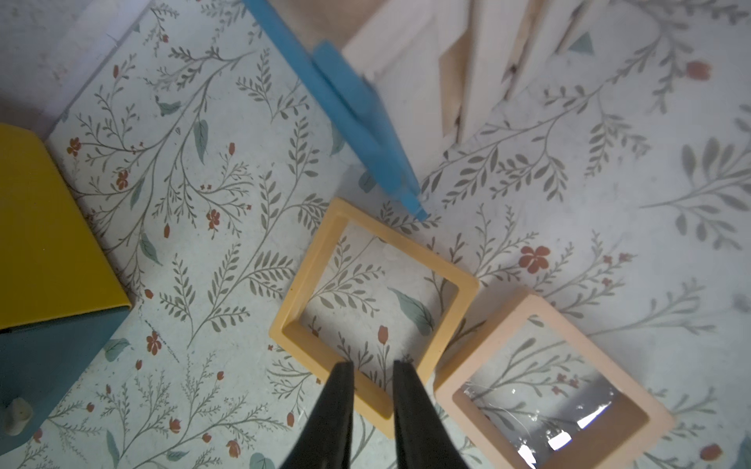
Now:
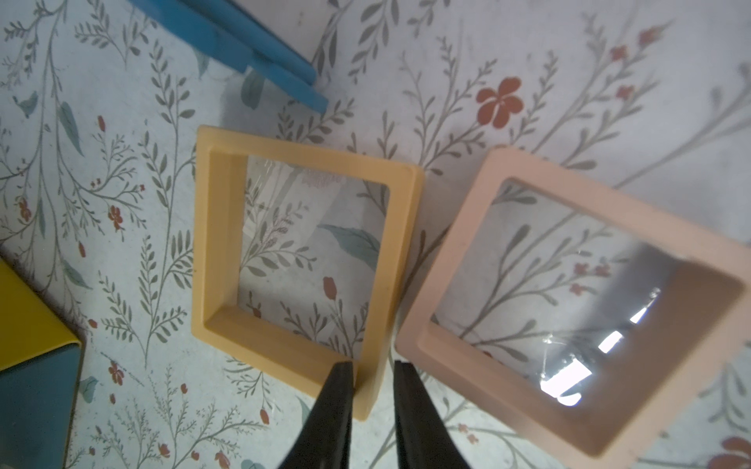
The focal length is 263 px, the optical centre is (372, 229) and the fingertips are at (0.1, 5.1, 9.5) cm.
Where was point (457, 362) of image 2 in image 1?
[471, 417]
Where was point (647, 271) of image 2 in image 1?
[601, 391]
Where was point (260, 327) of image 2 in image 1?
[319, 346]
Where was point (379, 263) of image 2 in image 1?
[437, 336]
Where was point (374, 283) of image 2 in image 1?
[428, 348]
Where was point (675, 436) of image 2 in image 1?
out of view
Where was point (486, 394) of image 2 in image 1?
[486, 444]
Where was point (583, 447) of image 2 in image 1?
out of view
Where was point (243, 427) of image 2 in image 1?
[267, 423]
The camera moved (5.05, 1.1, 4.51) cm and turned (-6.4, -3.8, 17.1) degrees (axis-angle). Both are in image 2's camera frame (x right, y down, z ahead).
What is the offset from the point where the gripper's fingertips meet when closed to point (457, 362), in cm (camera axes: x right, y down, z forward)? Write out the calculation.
Match in image 1: (471, 417)
Lens distortion: small
Without the rotation = (471, 417) rotated by (6.4, 3.8, -17.1) degrees = (530, 344)
Parallax in x = 530 - 457 = 73 px
Pixels from centre = 530 - 372 = 158 px
Depth = (focal length * move right - pixels from centre * move ahead) / parallax = (263 * 5.05 - 158 * 4.51) / 73 = (1328.15 - 712.58) / 73 = 615.57 / 73 = 8.4 cm
Right of the camera ≈ 2.7 cm
Down from the camera ≈ 4.0 cm
Offset = (right, down, depth) - fingertips = (2.7, 4.0, 8.4) - (0.1, 5.1, 9.5) = (2.6, -1.1, -1.1) cm
Between the fingers? maybe
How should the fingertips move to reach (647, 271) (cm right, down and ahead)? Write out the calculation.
Match in image 1: (601, 391)
Lens distortion: small, but non-square pixels can throw off triangulation
Estimated depth ≈ 8.0 cm
Right of the camera = (x - centre x) * depth / focal length = (647 - 372) * 8.0 / 263 = 8.4 cm
Down from the camera = (y - centre y) * depth / focal length = (271 - 229) * 8.0 / 263 = 1.3 cm
Offset = (right, down, depth) - fingertips = (8.4, 1.3, 8.0) - (0.1, 5.1, 9.5) = (8.3, -3.8, -1.5) cm
Between the fingers? no
